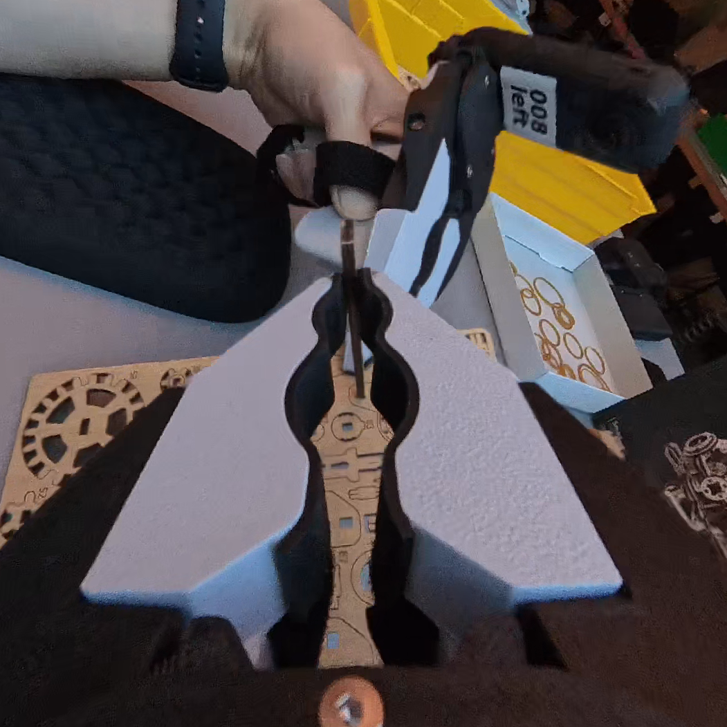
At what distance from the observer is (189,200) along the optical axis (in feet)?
0.94

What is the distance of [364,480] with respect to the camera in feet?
0.90

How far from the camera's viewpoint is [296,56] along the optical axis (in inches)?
9.75

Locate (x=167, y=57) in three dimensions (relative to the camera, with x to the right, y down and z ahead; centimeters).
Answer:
(-9.5, -14.9, 25.9)

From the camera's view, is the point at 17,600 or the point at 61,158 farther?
the point at 61,158

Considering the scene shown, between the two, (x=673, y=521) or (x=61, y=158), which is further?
(x=61, y=158)

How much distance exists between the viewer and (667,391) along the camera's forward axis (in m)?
0.44

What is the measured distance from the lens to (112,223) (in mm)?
252

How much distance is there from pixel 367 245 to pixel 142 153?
0.472 feet

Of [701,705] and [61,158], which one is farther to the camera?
[61,158]

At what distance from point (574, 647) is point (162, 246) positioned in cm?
25.0

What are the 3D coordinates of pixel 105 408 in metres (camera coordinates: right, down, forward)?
(-0.103, 0.017, 0.224)

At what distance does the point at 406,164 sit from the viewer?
0.21m

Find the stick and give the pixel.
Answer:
(349, 258)

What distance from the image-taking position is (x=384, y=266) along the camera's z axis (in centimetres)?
20.8

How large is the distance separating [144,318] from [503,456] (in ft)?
0.72

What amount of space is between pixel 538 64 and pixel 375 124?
0.253ft

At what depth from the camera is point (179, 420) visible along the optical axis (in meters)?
0.09

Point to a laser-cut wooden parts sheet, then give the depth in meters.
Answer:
(84, 416), 0.220 meters
